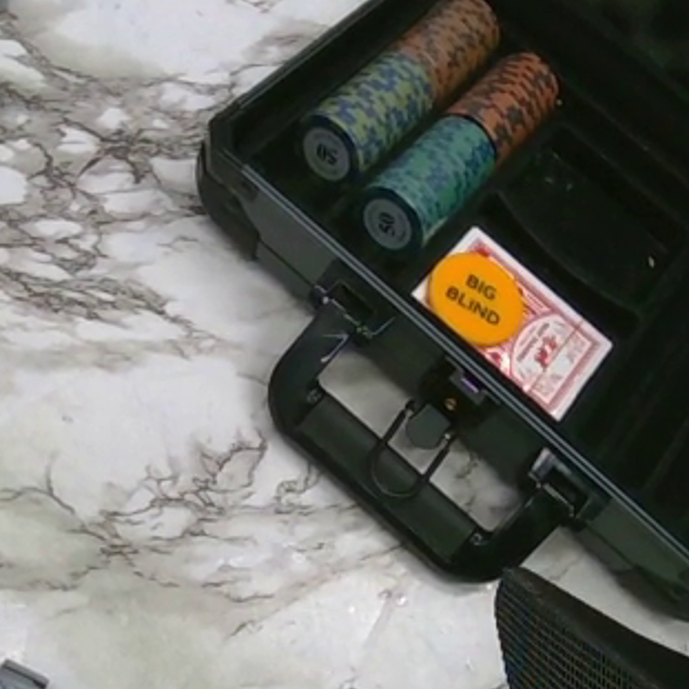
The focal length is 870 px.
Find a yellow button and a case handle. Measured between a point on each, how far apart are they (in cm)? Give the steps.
Yellow button: at (475, 293), depth ~ 40.9 cm
Case handle: at (313, 419), depth ~ 37.6 cm
Gap in the image plane ~ 9.9 cm
Depth gap = 40.9 - 37.6 = 3.3 cm
Distance = sqrt(gap in the image plane**2 + depth gap**2) = sqrt(9.9**2 + 3.3**2) = 10.4 cm
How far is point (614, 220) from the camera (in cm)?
48.3
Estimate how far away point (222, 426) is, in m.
0.384
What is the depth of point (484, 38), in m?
0.455
